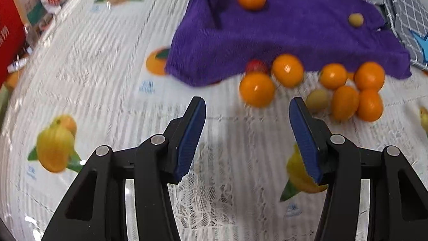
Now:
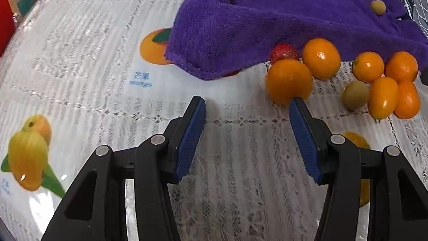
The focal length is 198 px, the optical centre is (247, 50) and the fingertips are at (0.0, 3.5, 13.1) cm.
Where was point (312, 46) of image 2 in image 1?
[279, 61]
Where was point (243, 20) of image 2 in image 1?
[223, 42]
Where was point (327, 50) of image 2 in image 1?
[291, 65]
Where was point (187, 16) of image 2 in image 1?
[181, 39]
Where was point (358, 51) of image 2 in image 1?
[325, 63]
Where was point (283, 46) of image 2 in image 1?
[255, 61]
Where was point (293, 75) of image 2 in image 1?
[257, 86]
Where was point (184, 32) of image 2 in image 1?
[179, 52]
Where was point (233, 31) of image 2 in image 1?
[215, 51]
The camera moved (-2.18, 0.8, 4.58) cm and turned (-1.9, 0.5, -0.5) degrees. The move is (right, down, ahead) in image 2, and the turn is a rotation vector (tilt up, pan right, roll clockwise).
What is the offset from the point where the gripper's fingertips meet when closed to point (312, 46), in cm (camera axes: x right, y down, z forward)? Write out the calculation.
Match in image 1: (279, 61)
Lens distortion: small
Without the rotation = (279, 61) rotated by (1.9, -0.5, 0.5) degrees = (277, 55)
Disparity in x = 277 − 312 = -35 px
Pixels from centre = 277 − 247 = 30 px
Depth = (focal length × move right − pixels from centre × move ahead) ÷ disparity = (198 × (-2.18) − 30 × 4.58) ÷ (-35) = (-431.64 − 137.4) ÷ (-35) = -569.04 ÷ (-35) = 16.3 cm
Right of the camera ≈ 5.6 cm
Down from the camera ≈ -0.4 cm
From the fingertips = (right, down, depth) − fingertips = (5.6, -0.4, 16.3) − (0.0, 3.5, 13.1) = (5.6, -3.9, 3.2) cm
Between the fingers? no
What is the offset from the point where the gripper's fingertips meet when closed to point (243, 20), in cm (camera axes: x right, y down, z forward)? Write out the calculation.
Match in image 1: (223, 42)
Lens distortion: small
Without the rotation = (223, 42) rotated by (1.9, -0.5, 0.5) degrees = (221, 35)
Disparity in x = 221 − 243 = -22 px
Pixels from centre = 221 − 247 = -26 px
Depth = (focal length × move right − pixels from centre × move ahead) ÷ disparity = (198 × (-2.18) − (-26) × 4.58) ÷ (-22) = (-431.64 − (-119.08)) ÷ (-22) = -312.56 ÷ (-22) = 14.2 cm
Right of the camera = (x − centre x) × depth ÷ focal length = (243 − 247) × 14.2 ÷ 198 = -0.3 cm
Down from the camera = (y − centre y) × depth ÷ focal length = (20 − 50) × 14.2 ÷ 198 = -2.2 cm
From the fingertips = (right, down, depth) − fingertips = (-0.3, -2.2, 14.2) − (0.0, 3.5, 13.1) = (-0.3, -5.7, 1.1) cm
Between the fingers? no
